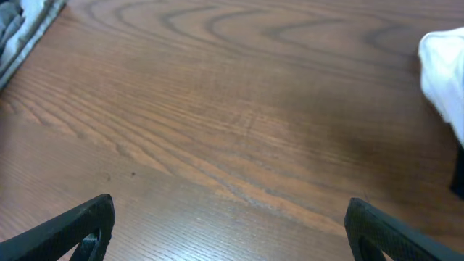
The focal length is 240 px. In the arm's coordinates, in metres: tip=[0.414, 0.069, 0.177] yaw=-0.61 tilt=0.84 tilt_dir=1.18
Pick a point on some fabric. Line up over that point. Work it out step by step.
Fabric: pixel (442, 43)
Spot straight below the gripper: (269, 222)
Error right in the image ≈ 0.207 m
Error up in the image ≈ 0.187 m
Image right, in the arm's axes = (cos(yaw), sin(yaw)) = (cos(-0.61), sin(-0.61)) = (0.820, -0.573)
Image up, in the arm's axes = (-sin(yaw), cos(yaw)) = (0.573, 0.820)
Move = error right × image right + error up × image up = 0.207 × (0.820, -0.573) + 0.187 × (0.573, 0.820) = (0.277, 0.035) m
Target = tip + move = (0.414, 0.069) + (0.277, 0.035) = (0.691, 0.104) m
Length of the move = √(0.277² + 0.035²) = 0.279 m
Lined up before the move (within 0.02 m)? 0.279 ≥ 0.02, so no
